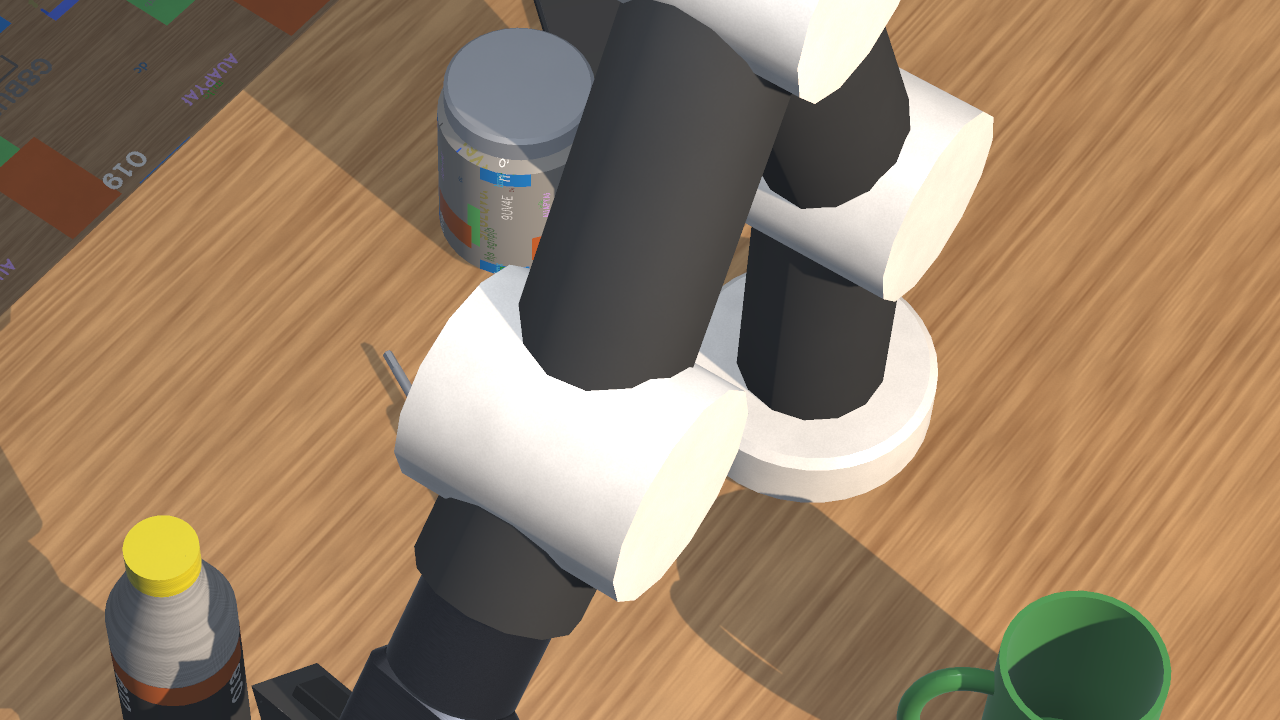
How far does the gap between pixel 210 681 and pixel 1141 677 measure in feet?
1.269

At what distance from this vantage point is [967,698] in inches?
57.10

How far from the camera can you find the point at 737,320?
1520 mm

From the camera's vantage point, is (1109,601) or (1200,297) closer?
(1109,601)

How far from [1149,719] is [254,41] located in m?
1.442

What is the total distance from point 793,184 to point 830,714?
258 mm

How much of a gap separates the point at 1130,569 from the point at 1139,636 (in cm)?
13.6

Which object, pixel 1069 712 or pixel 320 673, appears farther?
pixel 1069 712

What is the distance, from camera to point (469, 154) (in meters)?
1.504

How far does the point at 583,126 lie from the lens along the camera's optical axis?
3.822ft

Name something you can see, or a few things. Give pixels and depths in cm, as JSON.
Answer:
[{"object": "jar", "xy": [506, 141], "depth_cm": 148.8}]

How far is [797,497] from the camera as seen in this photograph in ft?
4.915

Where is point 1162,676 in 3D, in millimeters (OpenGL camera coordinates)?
(214, -129, -1341)

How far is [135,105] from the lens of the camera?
2.571 meters

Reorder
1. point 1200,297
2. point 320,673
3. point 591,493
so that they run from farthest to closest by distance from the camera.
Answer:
point 1200,297 > point 320,673 > point 591,493

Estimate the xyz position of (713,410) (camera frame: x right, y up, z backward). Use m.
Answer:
(0.026, -0.018, -1.180)

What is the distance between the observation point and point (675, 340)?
3.849ft

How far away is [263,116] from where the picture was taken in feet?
5.326
